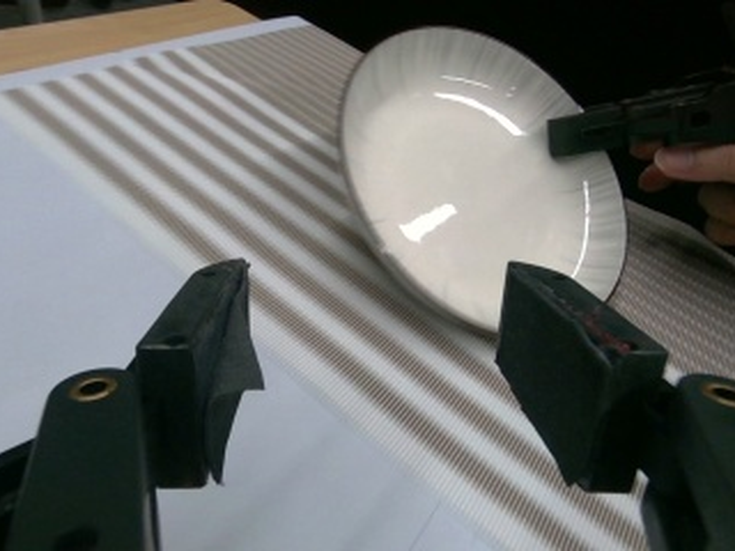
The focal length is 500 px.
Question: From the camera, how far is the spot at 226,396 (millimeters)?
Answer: 86 millimeters

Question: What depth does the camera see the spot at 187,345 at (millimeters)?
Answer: 68 millimeters

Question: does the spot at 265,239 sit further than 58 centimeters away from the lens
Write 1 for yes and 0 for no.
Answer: 0

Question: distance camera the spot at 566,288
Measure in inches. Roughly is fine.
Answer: 4 inches

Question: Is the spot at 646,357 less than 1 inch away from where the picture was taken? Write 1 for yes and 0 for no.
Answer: 0

